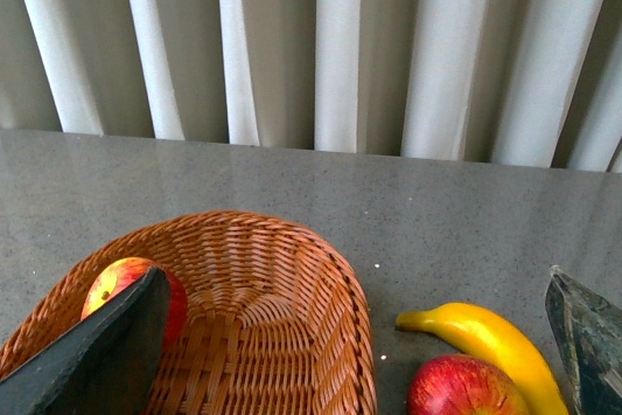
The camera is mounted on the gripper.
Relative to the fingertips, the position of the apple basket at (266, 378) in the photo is lower.
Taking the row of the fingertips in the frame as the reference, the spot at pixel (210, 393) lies below it.
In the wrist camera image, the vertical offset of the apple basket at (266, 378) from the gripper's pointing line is 228 millimetres down.
